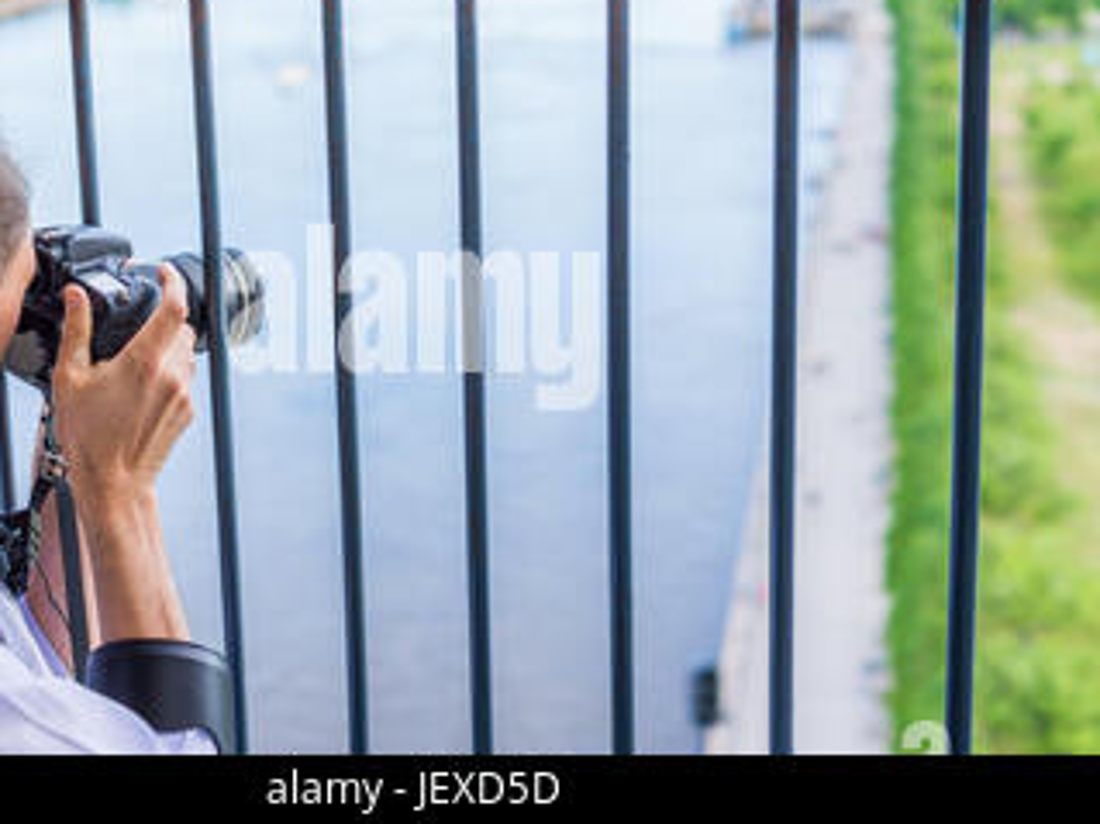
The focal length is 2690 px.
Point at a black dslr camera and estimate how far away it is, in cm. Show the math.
Position in the image: (118, 298)
Opposite edges: (22, 308), (260, 284)
Apparent size = √((260 − 22)² + (308 − 284)²) = 239 px
Actual size ≈ 20.6 cm
Distance = focal length × actual size / apparent size = 2690 × 20.6 / 239 = 231.9 cm
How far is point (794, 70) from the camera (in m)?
2.53
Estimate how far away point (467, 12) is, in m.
2.62
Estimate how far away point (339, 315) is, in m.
2.75
